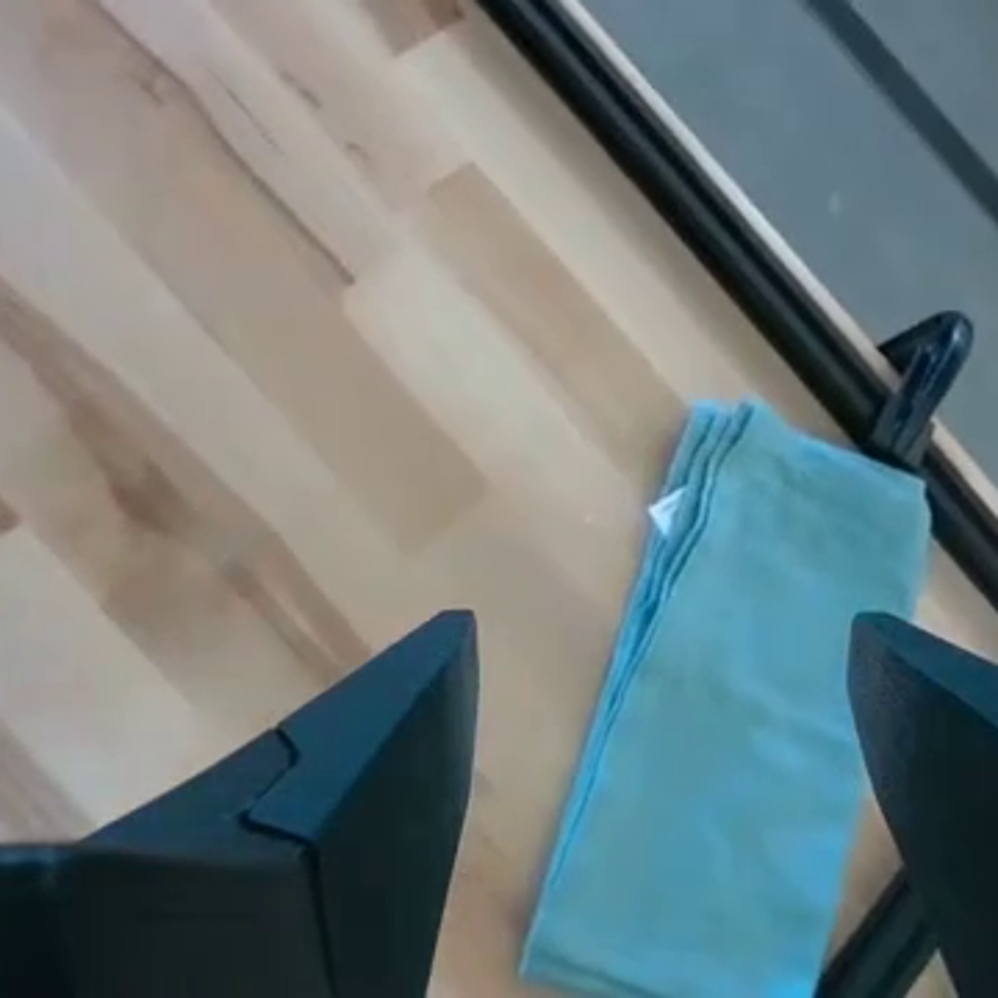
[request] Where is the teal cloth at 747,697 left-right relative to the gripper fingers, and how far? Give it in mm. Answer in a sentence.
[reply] Measured sideways from the fingers, the position of the teal cloth at 747,697 is 46 millimetres to the right.
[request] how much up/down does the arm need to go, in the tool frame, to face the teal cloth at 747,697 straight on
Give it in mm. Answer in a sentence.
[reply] The gripper's vertical error to the teal cloth at 747,697, expressed in its own frame, is 147 millimetres down.
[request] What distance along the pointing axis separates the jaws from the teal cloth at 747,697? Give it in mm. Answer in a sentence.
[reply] Depth-wise, along the approach, the teal cloth at 747,697 lies in front of the fingers by 214 millimetres.
